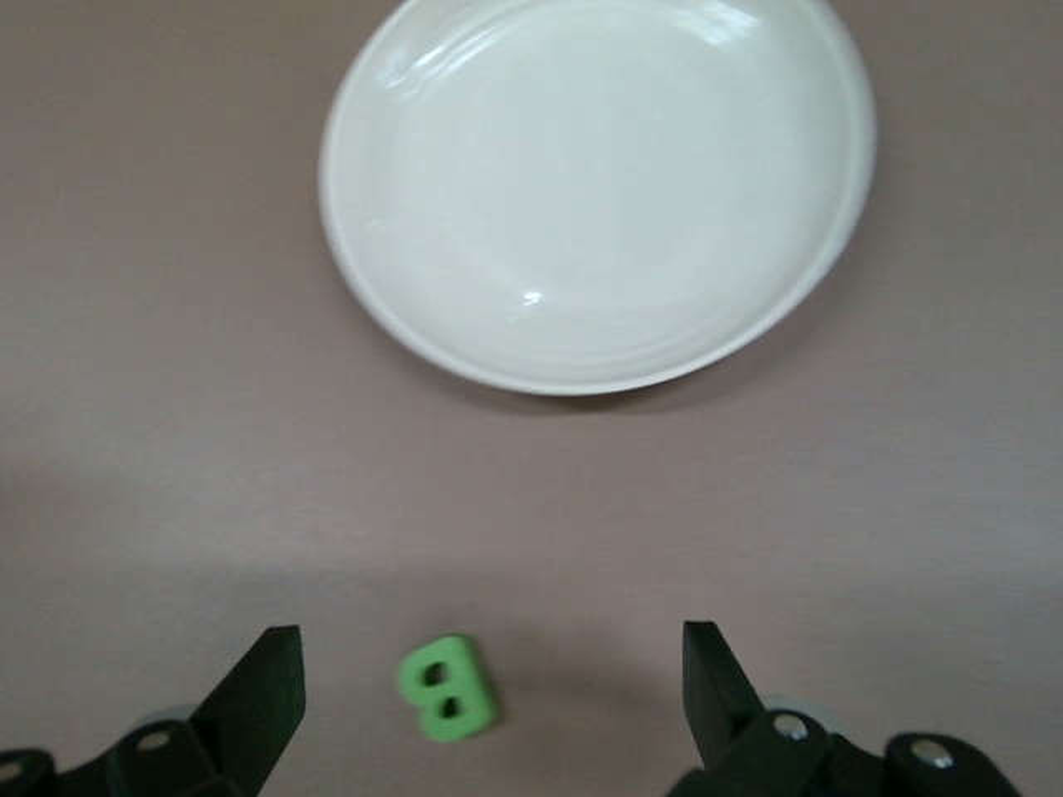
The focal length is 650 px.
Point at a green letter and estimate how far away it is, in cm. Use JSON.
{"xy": [440, 679], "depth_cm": 21.9}
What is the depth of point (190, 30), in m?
0.316
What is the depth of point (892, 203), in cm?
24.0
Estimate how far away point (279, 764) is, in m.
0.225
